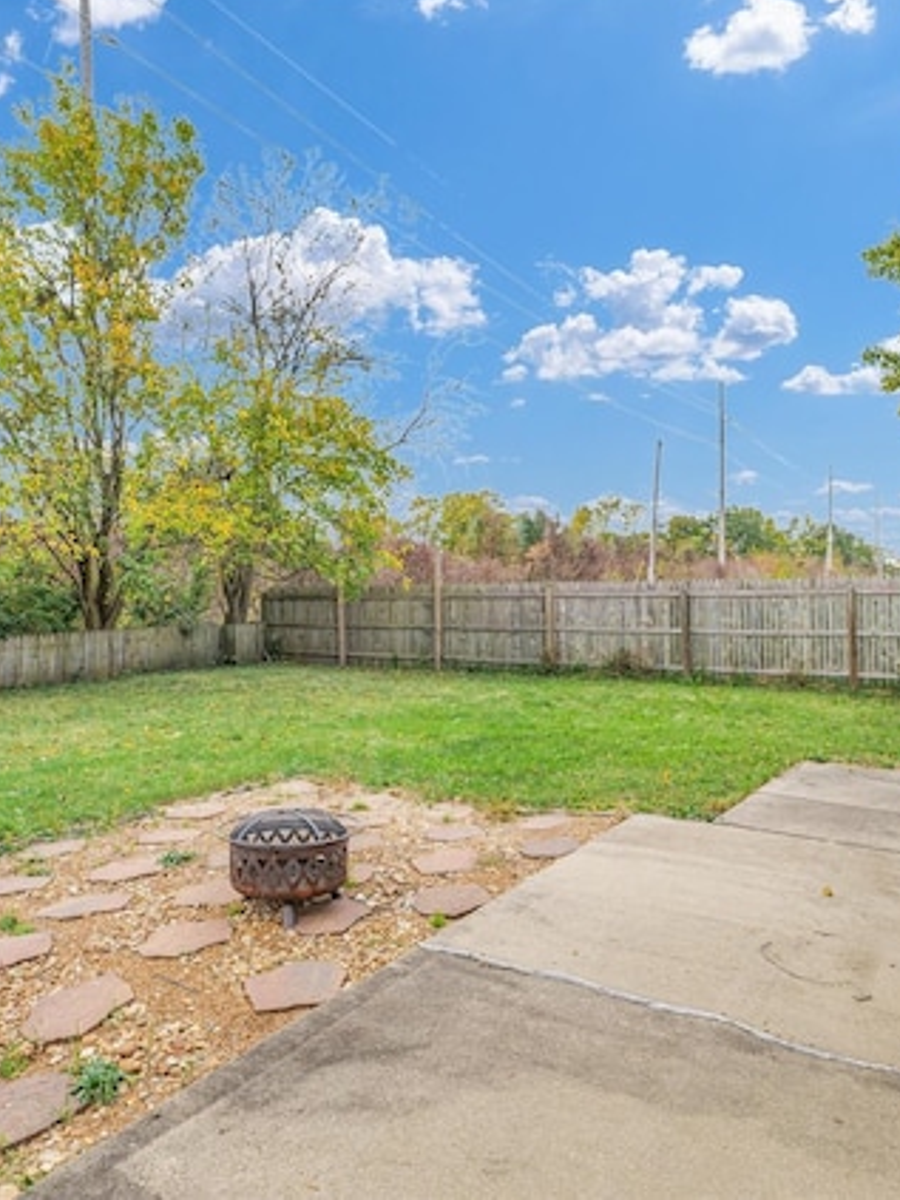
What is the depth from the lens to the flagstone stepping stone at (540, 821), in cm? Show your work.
Edges: (515, 824), (570, 819)
True size parallel to the image plane ≈ 28.3 cm
Size in the image = √((570 - 515)² + (824 - 819)²) = 55 px
Focal length ≈ 890 px
Distance = focal length × true size / size in the image = 890 × 28.3 / 55 = 457.9 cm
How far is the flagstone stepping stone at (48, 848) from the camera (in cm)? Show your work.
Edges: (17, 857), (87, 843)
True size parallel to the image plane ≈ 34.1 cm
Size in the image = √((87 - 17)² + (857 - 843)²) = 71 px
Distance = focal length × true size / size in the image = 890 × 34.1 / 71 = 427.5 cm
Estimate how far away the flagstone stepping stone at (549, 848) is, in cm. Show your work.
Edges: (519, 852), (578, 844)
True size parallel to the image plane ≈ 27.3 cm
Size in the image = √((578 - 519)² + (852 - 844)²) = 60 px
Distance = focal length × true size / size in the image = 890 × 27.3 / 60 = 404.9 cm
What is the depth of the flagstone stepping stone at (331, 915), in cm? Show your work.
Edges: (292, 928), (371, 907)
True size parallel to the image plane ≈ 30.4 cm
Size in the image = √((371 - 292)² + (928 - 907)²) = 82 px
Distance = focal length × true size / size in the image = 890 × 30.4 / 82 = 330.0 cm
